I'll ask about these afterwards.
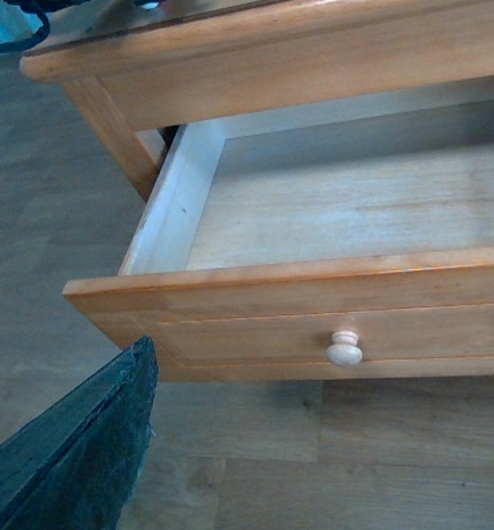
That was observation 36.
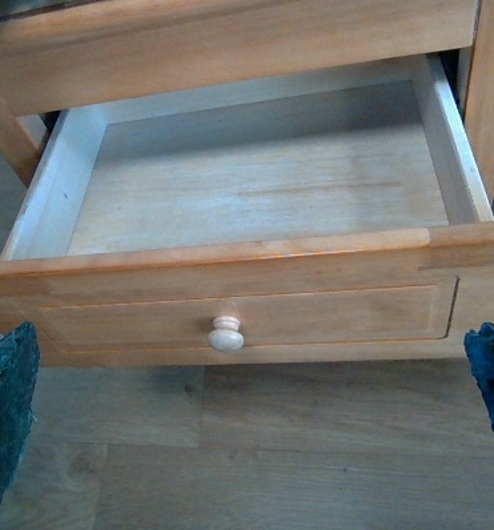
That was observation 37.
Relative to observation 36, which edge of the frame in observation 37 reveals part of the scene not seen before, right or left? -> right
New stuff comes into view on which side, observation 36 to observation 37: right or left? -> right
